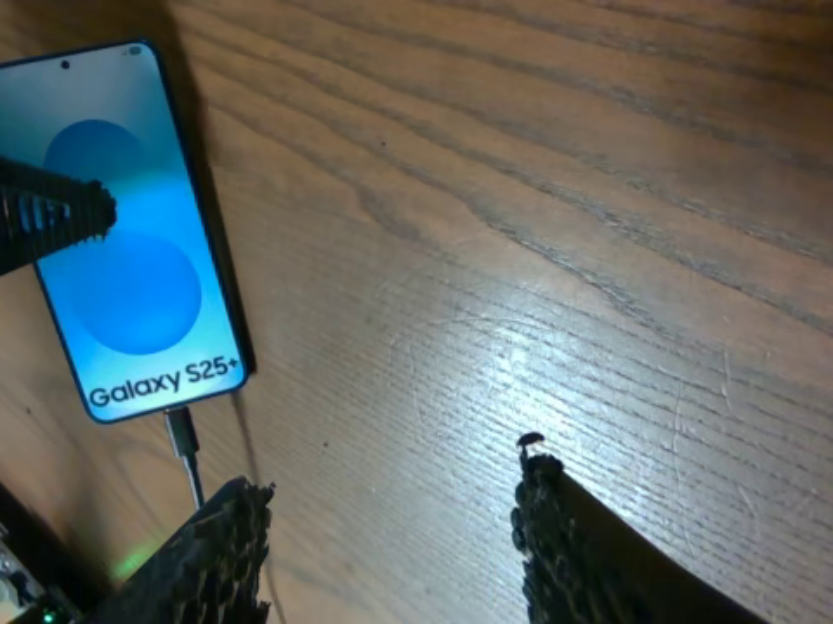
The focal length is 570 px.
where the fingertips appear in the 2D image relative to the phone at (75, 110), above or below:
below
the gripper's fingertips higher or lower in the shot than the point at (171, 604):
higher
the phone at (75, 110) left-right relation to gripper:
left
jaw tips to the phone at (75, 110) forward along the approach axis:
16.1 centimeters
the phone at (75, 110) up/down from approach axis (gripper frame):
5.1 centimeters up
